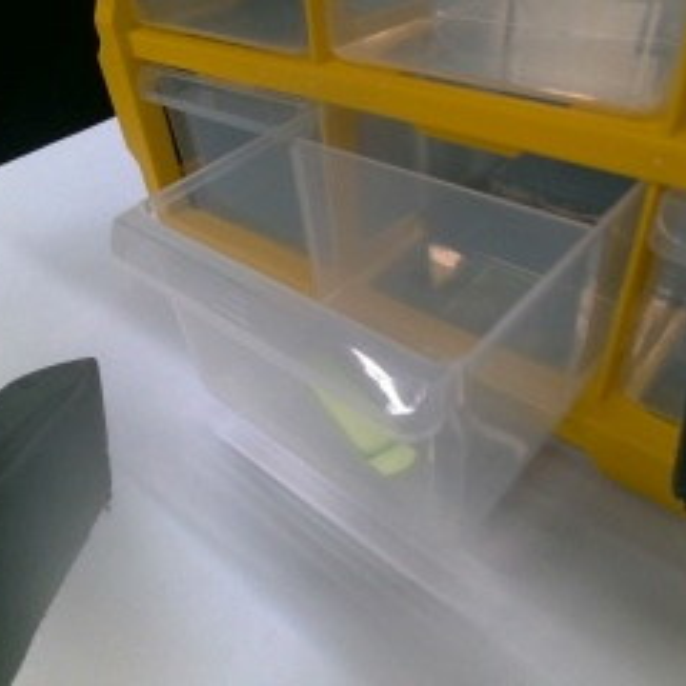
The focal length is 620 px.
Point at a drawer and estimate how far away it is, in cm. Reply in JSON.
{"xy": [407, 373], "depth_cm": 12.6}
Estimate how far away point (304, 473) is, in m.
0.231
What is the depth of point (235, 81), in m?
0.251
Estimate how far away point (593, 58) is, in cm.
15.9
